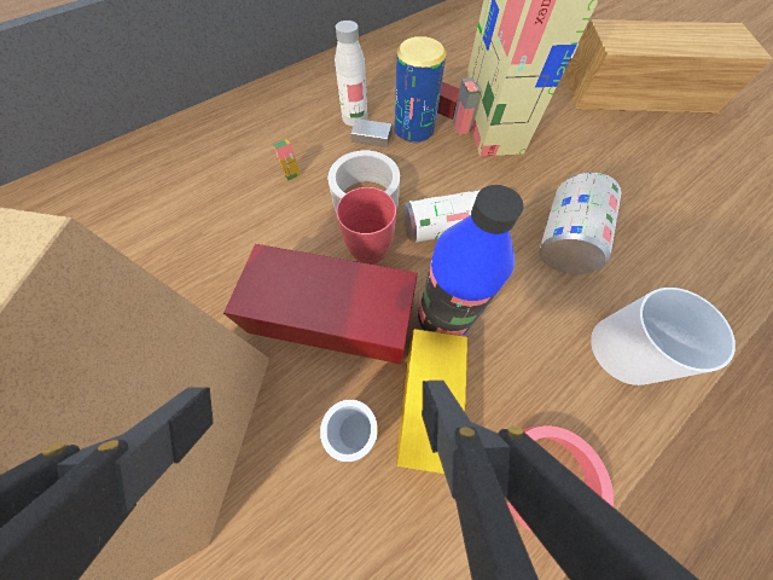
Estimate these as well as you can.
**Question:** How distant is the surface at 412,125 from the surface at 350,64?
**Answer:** about 11.8 centimeters

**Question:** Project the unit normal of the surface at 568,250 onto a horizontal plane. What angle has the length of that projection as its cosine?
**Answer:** about 0 deg

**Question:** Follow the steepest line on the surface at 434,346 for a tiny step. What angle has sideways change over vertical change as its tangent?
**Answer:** about 90 deg

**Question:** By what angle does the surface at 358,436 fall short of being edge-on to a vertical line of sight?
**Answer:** about 90 deg

